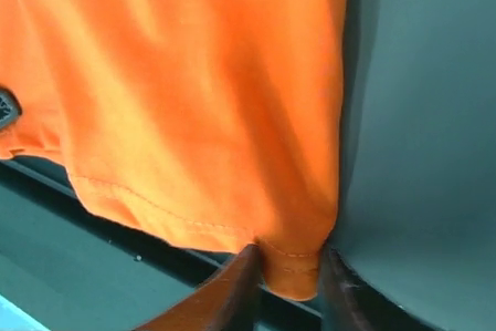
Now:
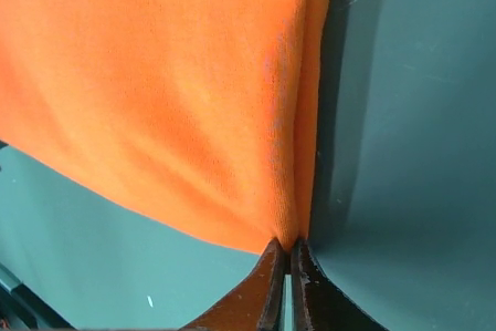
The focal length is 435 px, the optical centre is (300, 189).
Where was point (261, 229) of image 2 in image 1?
moved
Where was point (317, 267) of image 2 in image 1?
on the gripper
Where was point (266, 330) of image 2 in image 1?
on the gripper
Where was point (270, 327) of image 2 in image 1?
on the gripper
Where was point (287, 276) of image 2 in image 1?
on the gripper
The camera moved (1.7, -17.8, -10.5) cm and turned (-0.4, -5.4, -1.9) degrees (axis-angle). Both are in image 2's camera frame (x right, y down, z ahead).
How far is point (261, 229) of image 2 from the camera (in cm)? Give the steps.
Match in image 1: it moved, so can't triangulate
Estimated depth ≈ 13.5 cm
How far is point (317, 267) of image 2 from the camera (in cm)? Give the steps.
Match in image 1: it moves with the camera, so can't triangulate
Estimated depth ≈ 11.6 cm
